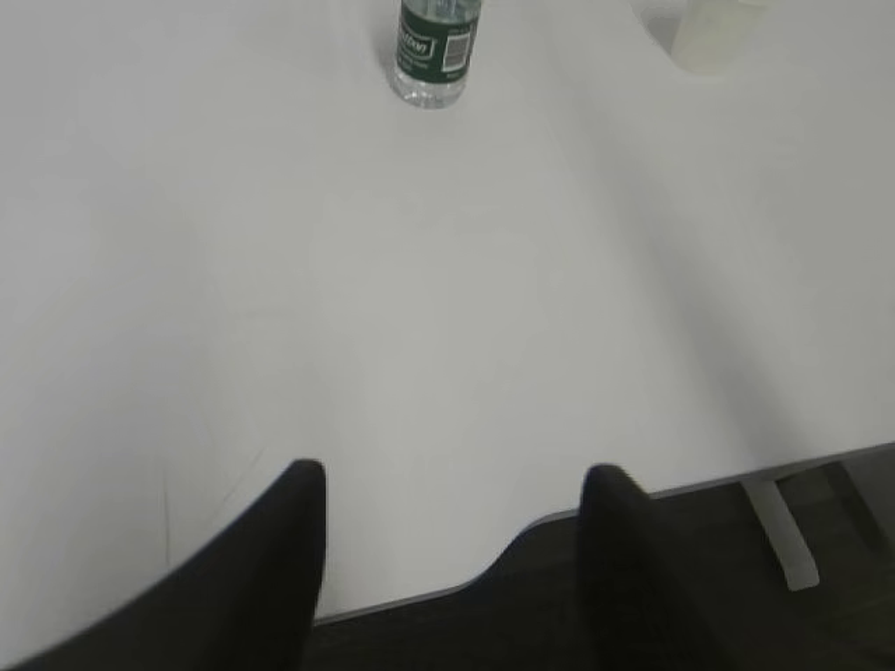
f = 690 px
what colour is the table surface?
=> White or light grey.
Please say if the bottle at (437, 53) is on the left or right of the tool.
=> Left, as far as I can tell.
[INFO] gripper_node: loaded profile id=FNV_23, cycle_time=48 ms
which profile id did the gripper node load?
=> The gripper node loaded profile id FNV_23.
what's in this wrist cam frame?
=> A white tabletop with a clear, green-labelled plastic bottle and a whitish object at the top edge, and two dark gripper fingers at the bottom.
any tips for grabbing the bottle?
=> Grip gently around the sides; thin plastic may crush.
